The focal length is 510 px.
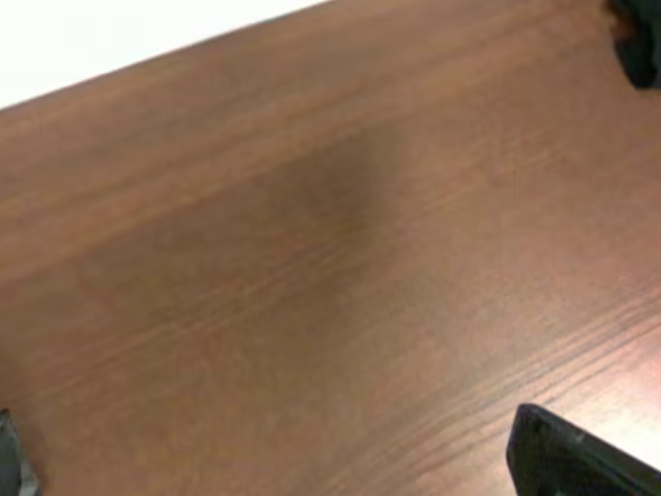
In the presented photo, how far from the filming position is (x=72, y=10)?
361 millimetres

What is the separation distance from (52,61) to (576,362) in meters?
0.49

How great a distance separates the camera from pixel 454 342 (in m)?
0.41

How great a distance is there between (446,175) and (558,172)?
11.2cm

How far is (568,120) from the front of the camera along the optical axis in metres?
0.53

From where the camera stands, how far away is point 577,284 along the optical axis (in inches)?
17.98

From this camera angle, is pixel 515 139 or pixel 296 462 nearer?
pixel 296 462

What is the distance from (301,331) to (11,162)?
27.0 centimetres

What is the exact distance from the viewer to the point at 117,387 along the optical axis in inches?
13.37

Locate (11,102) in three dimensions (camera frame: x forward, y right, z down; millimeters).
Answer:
(398, -269, -124)

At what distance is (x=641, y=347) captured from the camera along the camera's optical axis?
1.469ft

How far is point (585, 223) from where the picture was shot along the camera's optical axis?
1.583ft

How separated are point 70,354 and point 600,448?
34.8 cm

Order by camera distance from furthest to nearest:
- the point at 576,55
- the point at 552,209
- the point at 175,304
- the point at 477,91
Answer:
the point at 576,55 → the point at 477,91 → the point at 552,209 → the point at 175,304

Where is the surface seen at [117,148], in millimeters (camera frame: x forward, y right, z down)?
(406, -178, -83)

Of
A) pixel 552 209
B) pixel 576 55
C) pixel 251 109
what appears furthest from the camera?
pixel 576 55

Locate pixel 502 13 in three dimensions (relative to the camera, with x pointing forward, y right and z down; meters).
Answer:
(0.564, 0.181, -0.249)

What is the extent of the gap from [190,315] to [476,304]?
0.752 ft

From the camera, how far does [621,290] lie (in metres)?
0.47

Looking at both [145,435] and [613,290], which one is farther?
[613,290]

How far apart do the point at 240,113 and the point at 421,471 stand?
12.76 inches

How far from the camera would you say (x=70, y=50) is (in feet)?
1.28

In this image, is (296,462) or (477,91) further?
(477,91)
